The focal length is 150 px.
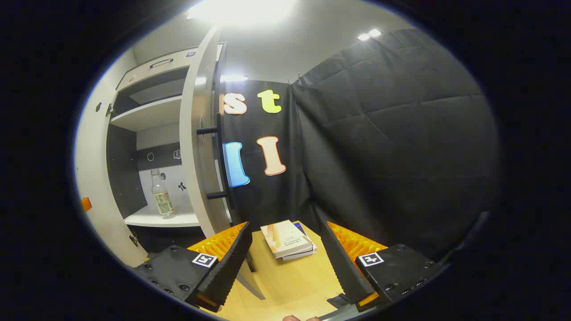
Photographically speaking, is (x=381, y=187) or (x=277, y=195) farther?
(x=277, y=195)

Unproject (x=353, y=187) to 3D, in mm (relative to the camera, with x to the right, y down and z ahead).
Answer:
(403, 155, 769)

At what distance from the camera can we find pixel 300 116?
1.114 meters

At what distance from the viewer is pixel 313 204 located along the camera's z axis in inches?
41.85

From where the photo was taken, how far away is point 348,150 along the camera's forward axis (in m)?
0.772

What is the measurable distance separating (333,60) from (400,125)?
683 millimetres

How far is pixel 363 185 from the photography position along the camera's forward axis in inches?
28.00

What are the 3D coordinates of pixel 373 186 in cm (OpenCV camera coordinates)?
(46.7, 13.5, 65.5)

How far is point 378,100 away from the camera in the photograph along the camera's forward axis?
1.739 feet

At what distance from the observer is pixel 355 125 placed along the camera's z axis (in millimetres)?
688

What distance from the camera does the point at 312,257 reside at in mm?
534

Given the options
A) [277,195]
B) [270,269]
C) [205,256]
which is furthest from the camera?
[277,195]

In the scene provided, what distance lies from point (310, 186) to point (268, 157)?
1.319ft

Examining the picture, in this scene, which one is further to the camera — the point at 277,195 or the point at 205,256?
the point at 277,195

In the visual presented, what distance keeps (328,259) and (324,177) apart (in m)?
0.610

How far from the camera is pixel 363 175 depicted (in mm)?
704

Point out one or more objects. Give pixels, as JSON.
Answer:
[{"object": "table", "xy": [299, 281]}]

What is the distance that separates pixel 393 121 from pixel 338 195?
60.7 centimetres
